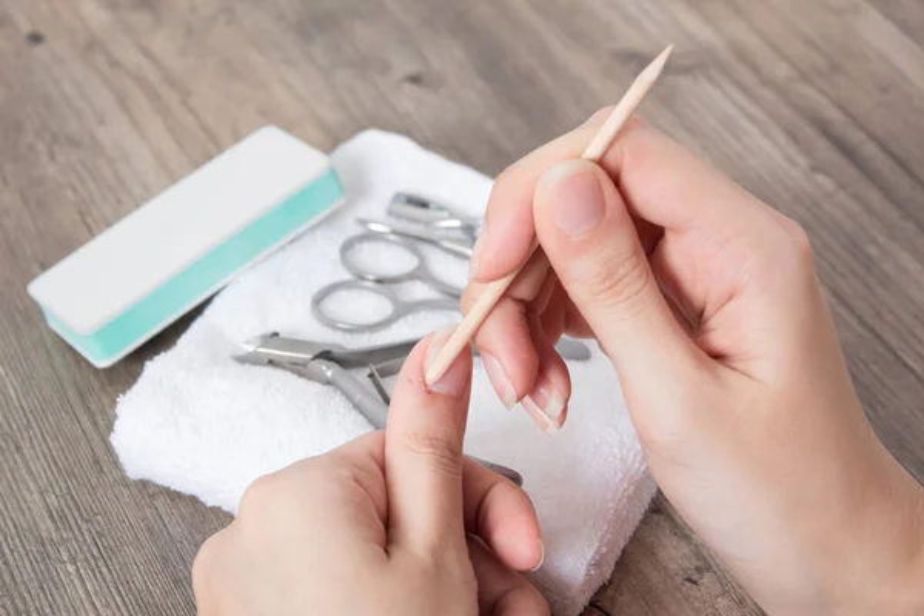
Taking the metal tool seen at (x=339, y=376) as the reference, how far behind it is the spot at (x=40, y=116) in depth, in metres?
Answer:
0.101 m.
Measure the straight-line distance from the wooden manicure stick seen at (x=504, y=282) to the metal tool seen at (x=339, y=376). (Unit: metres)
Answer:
0.082 m.
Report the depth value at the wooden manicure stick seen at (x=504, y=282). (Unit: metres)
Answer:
0.349 m.
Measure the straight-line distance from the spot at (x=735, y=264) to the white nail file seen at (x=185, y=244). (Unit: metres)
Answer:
0.180 m.
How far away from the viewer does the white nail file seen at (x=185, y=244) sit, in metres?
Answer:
0.442 m.
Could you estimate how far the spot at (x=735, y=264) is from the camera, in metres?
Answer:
0.340 m.
